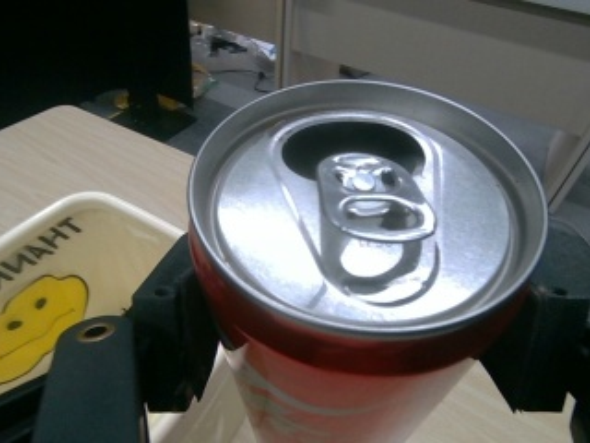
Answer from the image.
> What's the distance to the bin at pixel [13, 296] from the camera position?
10 inches
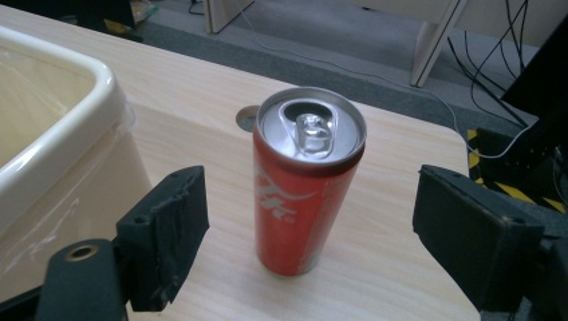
> What's the distance to the can at pixel [307, 181] from the camera position?
5 inches
